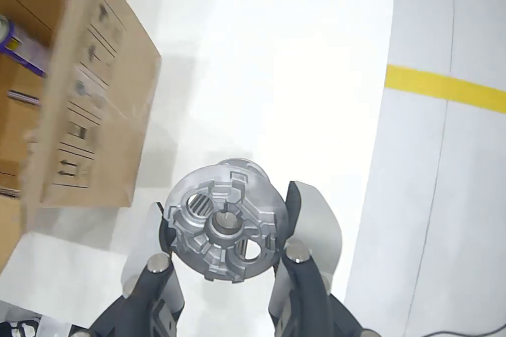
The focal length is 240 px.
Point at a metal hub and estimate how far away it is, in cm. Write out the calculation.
Location: (225, 209)
Endpoints: (209, 165), (246, 278)
Size in the image = √((246 - 209)² + (278 - 165)²) = 119 px
True size ≈ 5.7 cm
Depth = focal length · true size / size in the image = 240 · 5.7 / 119 = 11.5 cm
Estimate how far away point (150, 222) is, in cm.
11.1
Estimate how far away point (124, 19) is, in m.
0.258
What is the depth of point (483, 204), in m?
0.869
